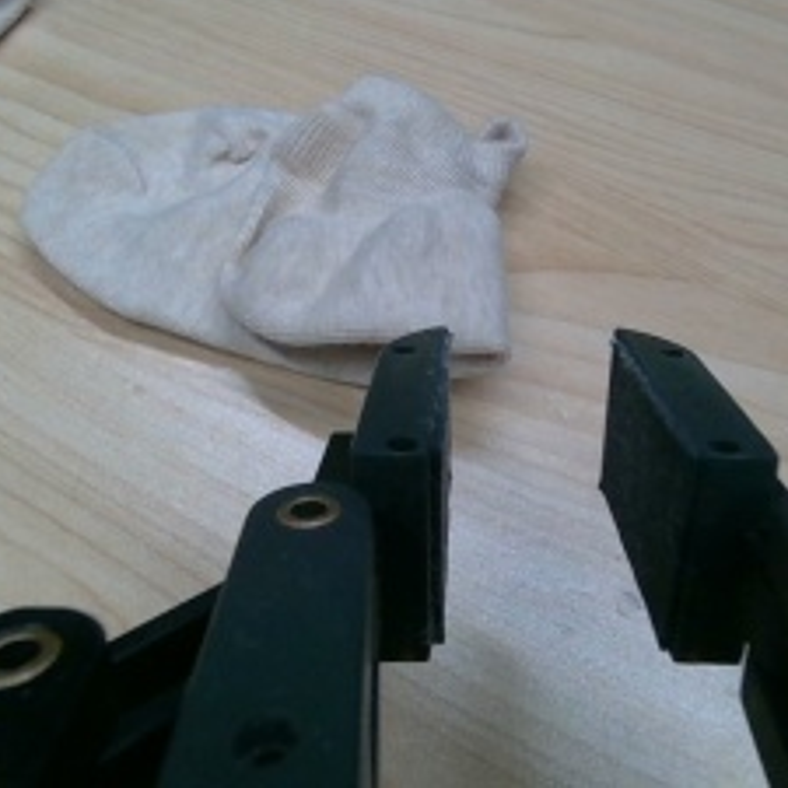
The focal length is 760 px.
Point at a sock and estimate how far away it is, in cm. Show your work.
Location: (281, 236)
Opposite edges: (30, 200), (498, 241)
Size in pixels = sqrt((498 - 30)**2 + (241 - 200)**2) = 470 px
True size ~ 11.1 cm
Depth = focal length * true size / size in pixels = 760 * 11.1 / 470 = 17.9 cm
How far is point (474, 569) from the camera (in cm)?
14.0
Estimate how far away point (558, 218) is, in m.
0.200
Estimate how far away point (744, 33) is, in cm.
27.2
